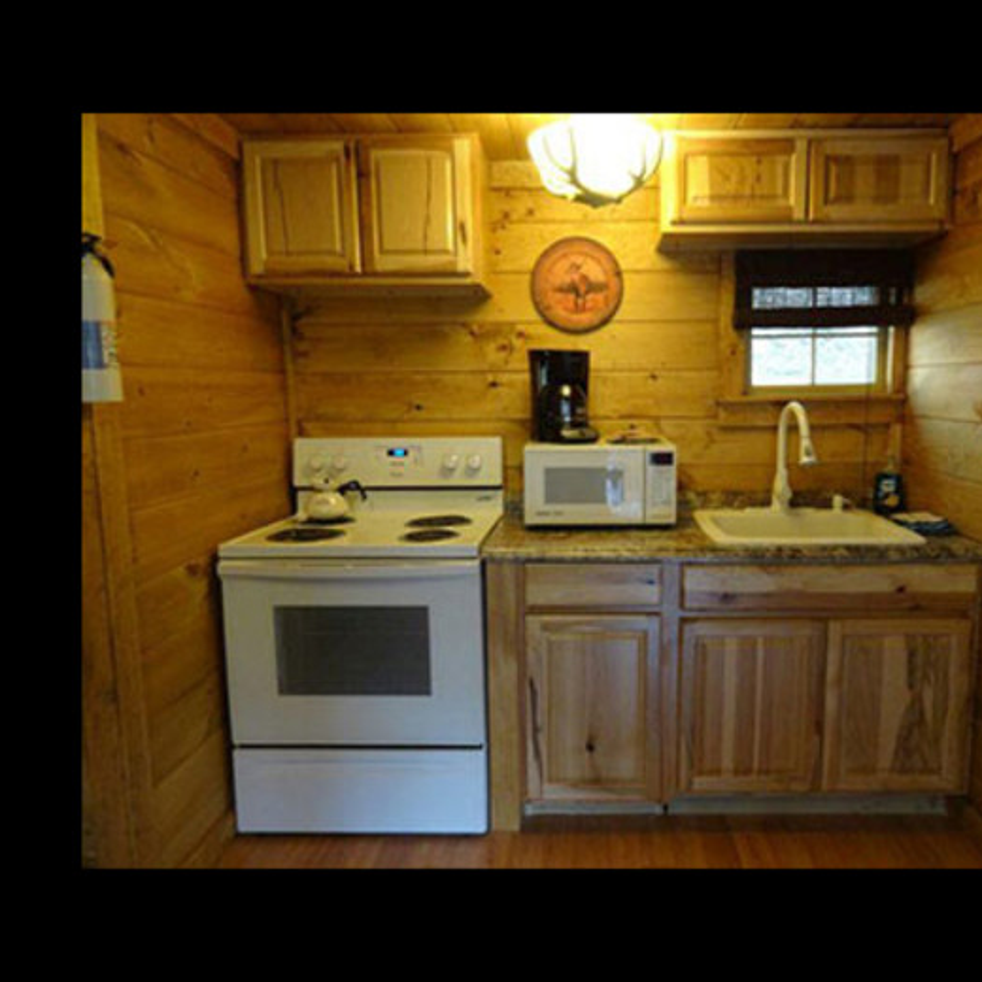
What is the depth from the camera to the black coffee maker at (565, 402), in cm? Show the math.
Edge pixels: (561, 349), (561, 443)
Actual size across the view ≈ 32.0 cm
Size in the image = 443 - 349 = 94 px
Focal length ≈ 650 px
Distance from the camera = focal length * actual size / size in the image = 650 * 32.0 / 94 = 221.3 cm
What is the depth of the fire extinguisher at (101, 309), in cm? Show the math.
Edge pixels: (98, 237), (97, 404)
Actual size across the view ≈ 31.2 cm
Size in the image = sqrt((98 - 97)^2 + (404 - 237)^2) = 167 px
Distance from the camera = focal length * actual size / size in the image = 650 * 31.2 / 167 = 121.4 cm
